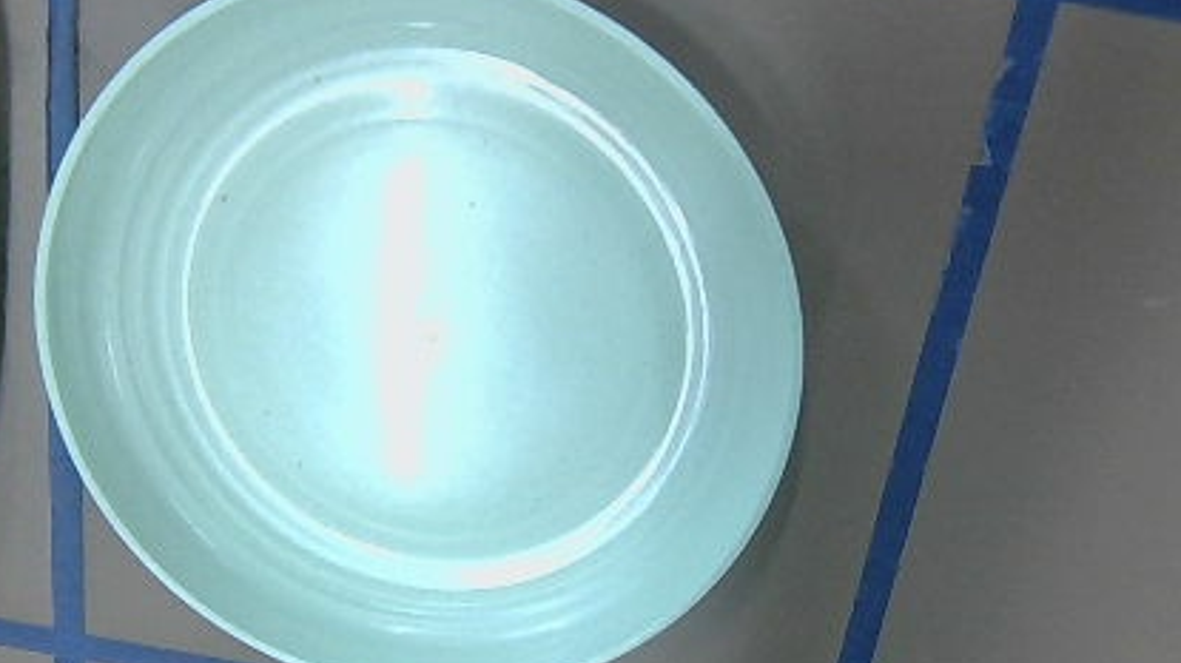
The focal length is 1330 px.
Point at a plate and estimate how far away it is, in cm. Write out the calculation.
Position in the image: (416, 303)
Edges: (38, 324), (798, 324)
Apparent size = 798 - 38 = 760 px
Physical size ~ 19.5 cm
Depth = focal length * physical size / apparent size = 1330 * 19.5 / 760 = 34.1 cm
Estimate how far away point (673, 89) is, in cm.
31.3
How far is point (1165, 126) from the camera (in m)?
0.330
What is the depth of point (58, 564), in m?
0.404
